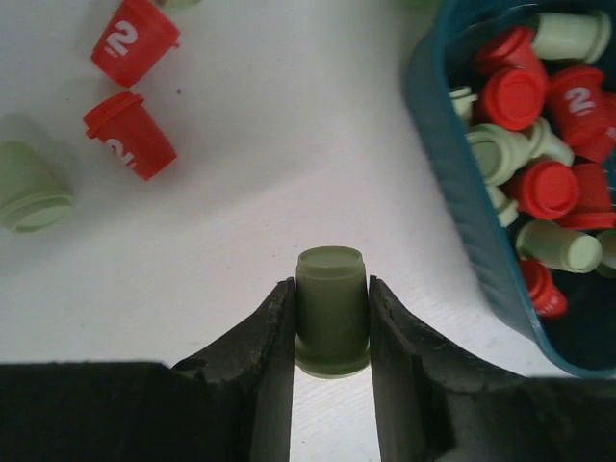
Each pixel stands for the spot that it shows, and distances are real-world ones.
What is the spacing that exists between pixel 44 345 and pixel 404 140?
0.851 ft

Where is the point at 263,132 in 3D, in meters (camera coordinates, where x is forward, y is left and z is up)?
(0.236, 0.029, 0.063)

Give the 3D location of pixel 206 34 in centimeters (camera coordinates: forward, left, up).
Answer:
(22.6, 6.2, 12.0)

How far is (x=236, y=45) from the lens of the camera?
0.752 feet

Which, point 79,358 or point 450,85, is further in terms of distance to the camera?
point 450,85

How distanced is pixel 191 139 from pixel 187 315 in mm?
110

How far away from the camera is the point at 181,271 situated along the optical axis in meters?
0.235

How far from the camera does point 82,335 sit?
0.748 feet

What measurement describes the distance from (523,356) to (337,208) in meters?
0.184

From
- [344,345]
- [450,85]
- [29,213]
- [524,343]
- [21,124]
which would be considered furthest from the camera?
[524,343]

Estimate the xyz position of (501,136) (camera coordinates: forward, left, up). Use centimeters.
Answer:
(20.7, -10.7, 5.3)

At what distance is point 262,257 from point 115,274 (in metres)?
0.089

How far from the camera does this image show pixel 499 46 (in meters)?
0.228

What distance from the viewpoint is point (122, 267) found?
0.229m

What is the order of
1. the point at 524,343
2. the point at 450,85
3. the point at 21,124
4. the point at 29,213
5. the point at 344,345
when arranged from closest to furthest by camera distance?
1. the point at 344,345
2. the point at 29,213
3. the point at 21,124
4. the point at 450,85
5. the point at 524,343

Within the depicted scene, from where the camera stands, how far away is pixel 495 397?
1.71 inches

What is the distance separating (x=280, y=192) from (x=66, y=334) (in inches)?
6.15

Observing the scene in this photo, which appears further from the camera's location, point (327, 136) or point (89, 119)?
point (327, 136)

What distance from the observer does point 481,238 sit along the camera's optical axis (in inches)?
8.79

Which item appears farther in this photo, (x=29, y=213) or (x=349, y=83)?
(x=349, y=83)

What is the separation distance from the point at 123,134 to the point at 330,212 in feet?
0.422

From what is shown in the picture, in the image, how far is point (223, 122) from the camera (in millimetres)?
232

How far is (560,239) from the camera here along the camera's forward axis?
24.1cm
